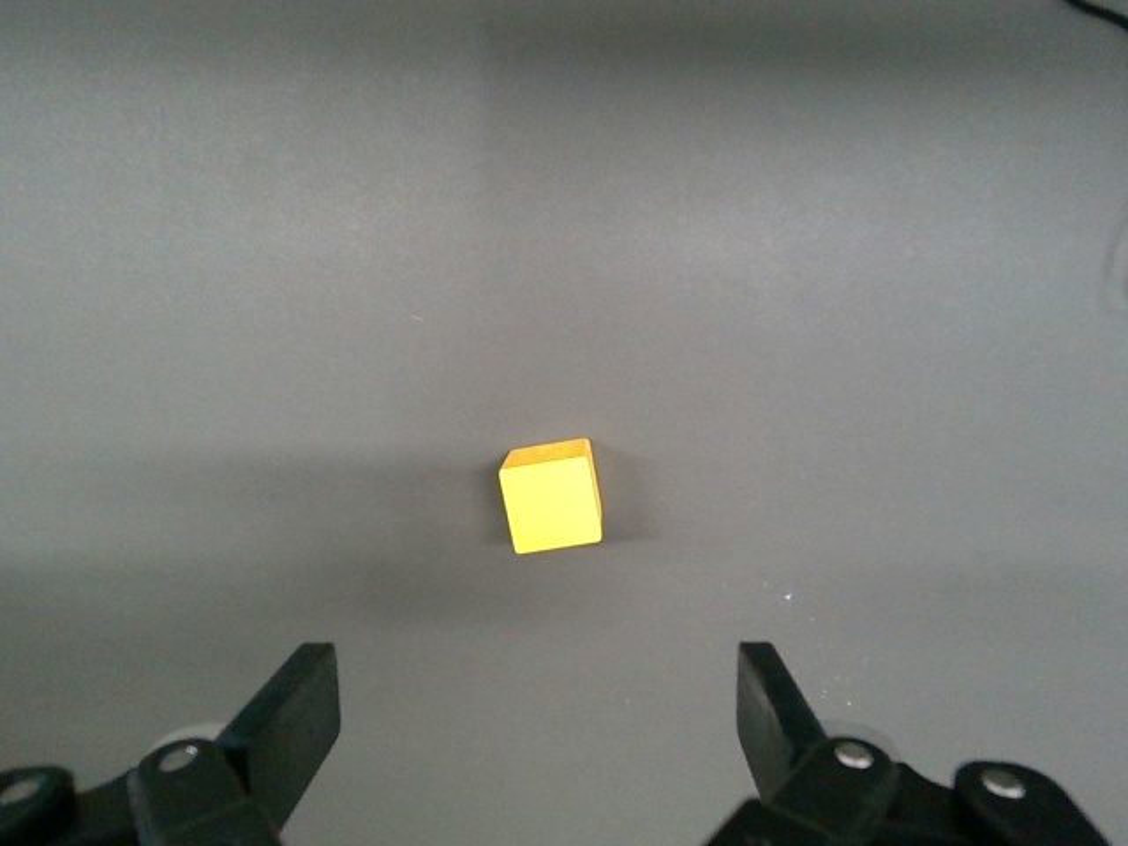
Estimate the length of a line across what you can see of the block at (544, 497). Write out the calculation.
True size ≈ 5.1 cm
Edges: (505, 504), (597, 488)
Size in pixels = sqrt((597 - 505)^2 + (504 - 488)^2) = 93 px
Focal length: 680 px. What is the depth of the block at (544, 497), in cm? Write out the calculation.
Distance from the camera = focal length * true size / size in pixels = 680 * 5.1 / 93 = 37.3 cm
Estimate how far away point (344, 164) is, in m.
0.395
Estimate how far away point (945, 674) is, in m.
0.441
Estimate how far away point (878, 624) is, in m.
0.436
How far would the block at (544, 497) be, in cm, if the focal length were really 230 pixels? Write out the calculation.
Distance from the camera = focal length * true size / size in pixels = 230 * 5.1 / 93 = 12.6 cm
